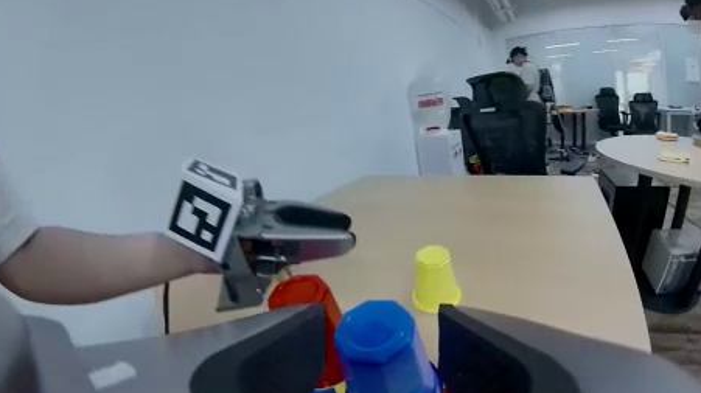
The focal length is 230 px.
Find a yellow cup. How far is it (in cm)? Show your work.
Location: (437, 288)
Endpoints: (416, 284), (453, 273)
Size in pixels = √((453 - 416)² + (284 - 273)²) = 39 px
True size ≈ 5.3 cm
Distance from the camera = focal length × true size / size in pixels = 230 × 5.3 / 39 = 31.3 cm
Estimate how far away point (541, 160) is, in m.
1.010
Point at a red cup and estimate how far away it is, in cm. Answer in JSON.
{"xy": [303, 289], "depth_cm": 17.1}
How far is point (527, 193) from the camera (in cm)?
62.2
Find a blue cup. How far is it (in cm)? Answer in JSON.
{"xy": [392, 384], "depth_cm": 11.5}
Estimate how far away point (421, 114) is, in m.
1.780
